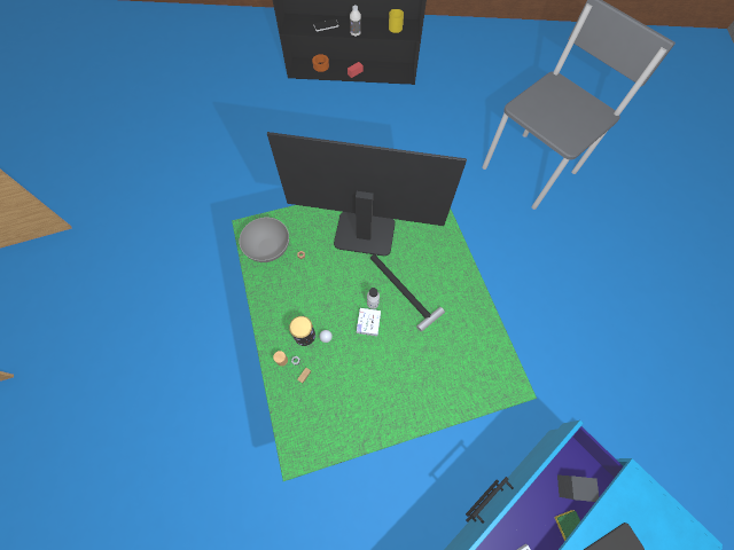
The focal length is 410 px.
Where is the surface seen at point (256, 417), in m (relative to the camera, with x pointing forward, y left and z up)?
(1.903, 0.508, -0.656)

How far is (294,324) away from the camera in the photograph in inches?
52.58

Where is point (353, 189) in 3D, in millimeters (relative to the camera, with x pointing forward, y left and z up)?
(1345, 43, 278)

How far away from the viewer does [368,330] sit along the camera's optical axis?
4.646 ft

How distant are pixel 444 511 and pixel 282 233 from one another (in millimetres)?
1343

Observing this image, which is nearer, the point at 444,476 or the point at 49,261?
the point at 444,476

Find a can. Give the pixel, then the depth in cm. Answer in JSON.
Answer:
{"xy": [302, 330], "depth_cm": 132.8}

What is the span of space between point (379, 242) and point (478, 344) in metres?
0.519

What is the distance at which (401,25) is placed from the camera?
2500 millimetres

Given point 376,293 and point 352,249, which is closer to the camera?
point 376,293

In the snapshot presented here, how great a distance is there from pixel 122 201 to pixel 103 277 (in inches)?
19.02

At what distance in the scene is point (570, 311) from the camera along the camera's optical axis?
2129 mm

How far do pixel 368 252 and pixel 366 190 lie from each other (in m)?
0.289

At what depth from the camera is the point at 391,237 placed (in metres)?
1.585

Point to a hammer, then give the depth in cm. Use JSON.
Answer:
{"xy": [410, 296], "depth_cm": 147.1}

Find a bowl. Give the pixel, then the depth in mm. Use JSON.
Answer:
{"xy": [264, 240], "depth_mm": 1583}

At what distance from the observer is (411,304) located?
1.485m

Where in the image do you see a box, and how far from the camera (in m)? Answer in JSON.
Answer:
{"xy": [368, 322], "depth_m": 1.428}

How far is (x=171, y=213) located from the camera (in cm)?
234.8

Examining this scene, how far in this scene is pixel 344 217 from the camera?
162.1 centimetres

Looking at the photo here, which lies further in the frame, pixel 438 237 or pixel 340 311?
pixel 438 237
